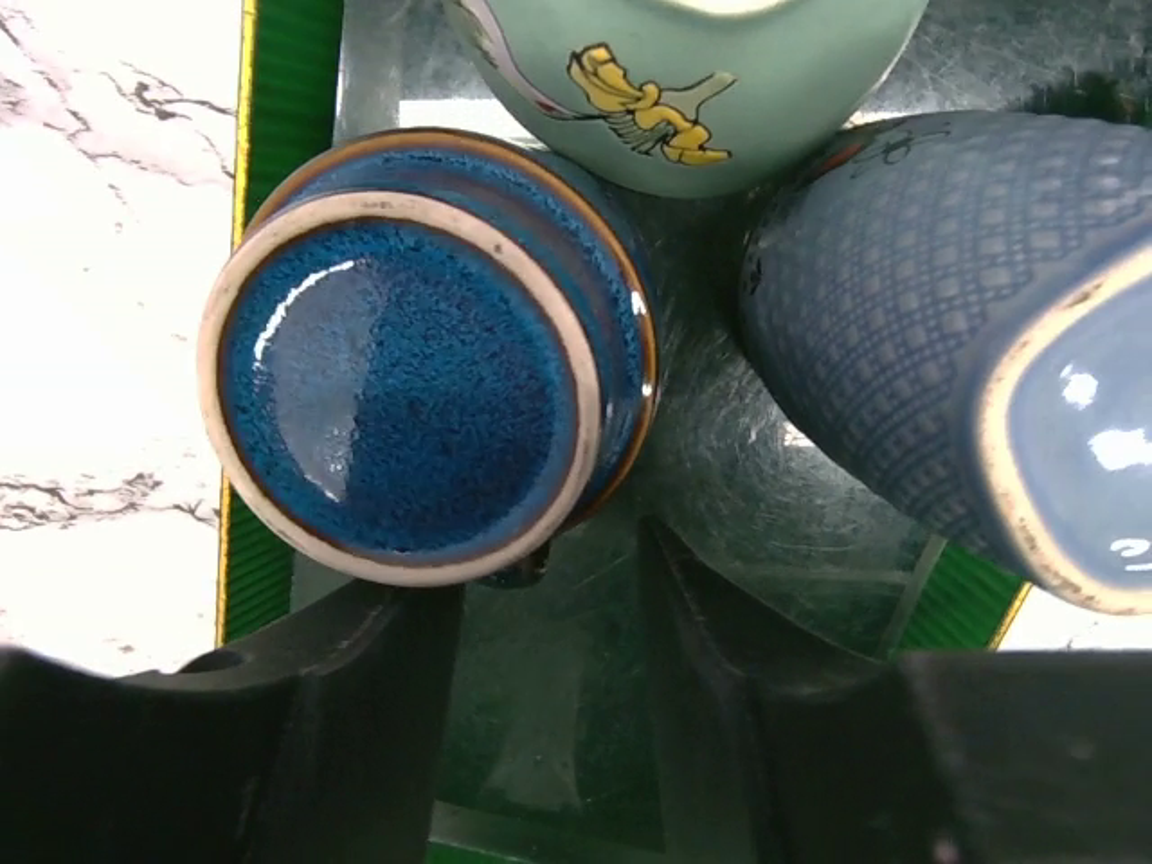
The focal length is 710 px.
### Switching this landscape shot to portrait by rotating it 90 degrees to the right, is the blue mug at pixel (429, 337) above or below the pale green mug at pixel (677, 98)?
above

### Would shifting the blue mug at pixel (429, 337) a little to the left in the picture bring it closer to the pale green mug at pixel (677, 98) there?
no

